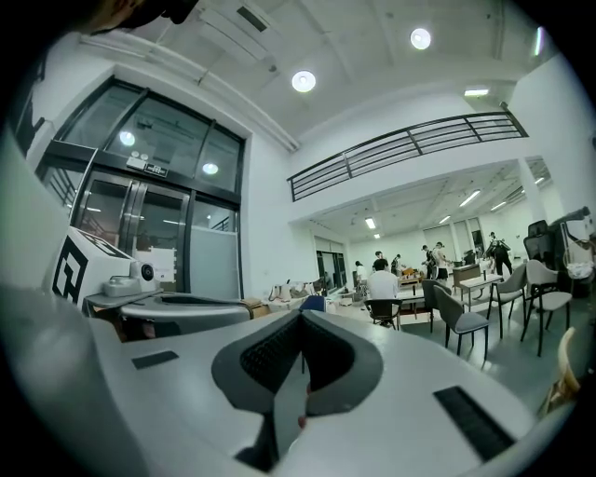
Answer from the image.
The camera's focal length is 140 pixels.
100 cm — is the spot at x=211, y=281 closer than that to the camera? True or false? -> false
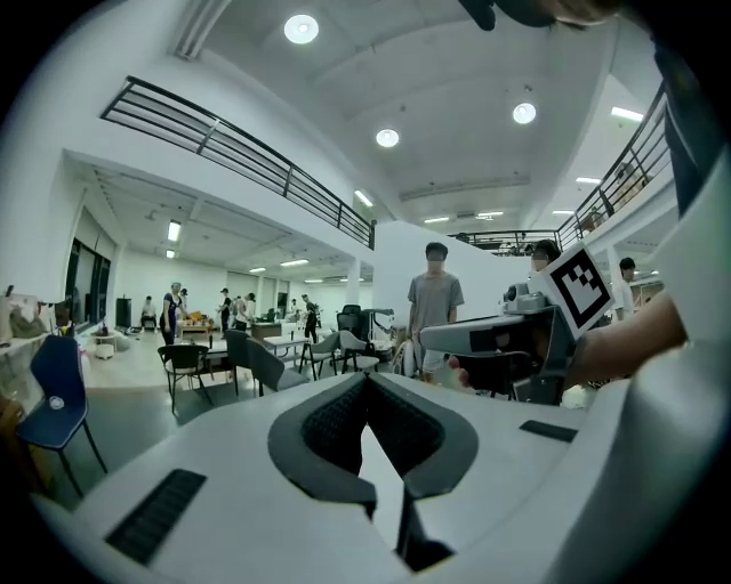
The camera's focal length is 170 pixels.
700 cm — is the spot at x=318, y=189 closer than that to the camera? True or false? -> true
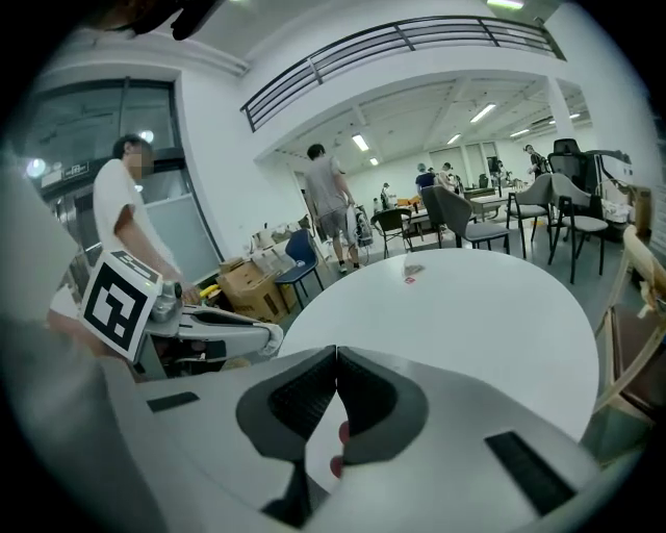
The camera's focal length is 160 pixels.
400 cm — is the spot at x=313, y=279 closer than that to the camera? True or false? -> true
